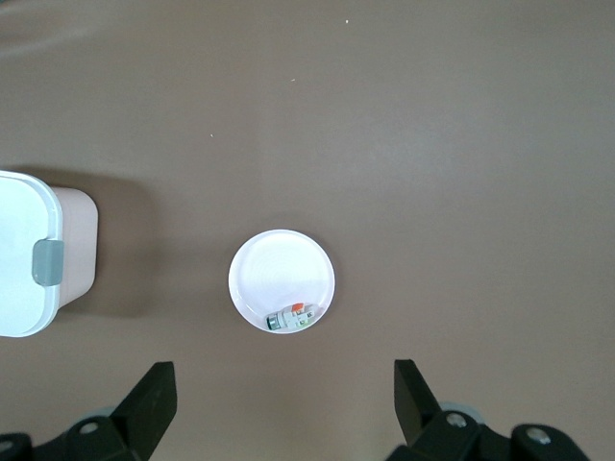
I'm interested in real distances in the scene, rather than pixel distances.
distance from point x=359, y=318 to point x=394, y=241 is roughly 15.0 cm
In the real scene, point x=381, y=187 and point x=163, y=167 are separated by 38.3 cm, point to point.
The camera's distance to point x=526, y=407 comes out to 66.4 cm.
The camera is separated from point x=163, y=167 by 65.4 cm.
